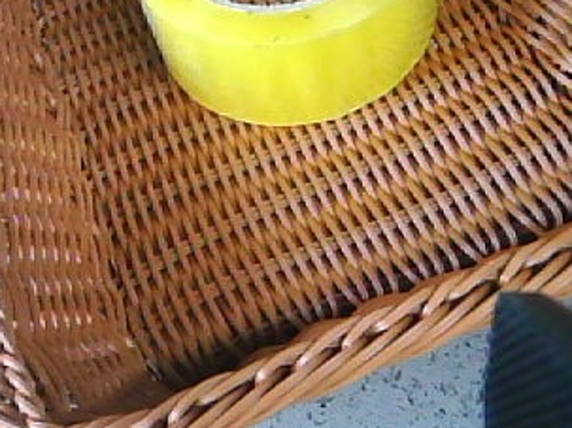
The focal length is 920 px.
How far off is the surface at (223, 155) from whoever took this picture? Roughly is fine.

Around 34 centimeters.

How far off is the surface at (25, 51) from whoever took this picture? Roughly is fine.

Around 36 centimeters.

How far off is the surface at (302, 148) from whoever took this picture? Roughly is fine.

Around 33 centimeters.

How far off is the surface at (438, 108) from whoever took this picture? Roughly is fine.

Around 33 centimeters.

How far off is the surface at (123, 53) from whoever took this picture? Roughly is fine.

Around 37 centimeters.

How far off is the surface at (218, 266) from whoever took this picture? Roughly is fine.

Around 31 centimeters.

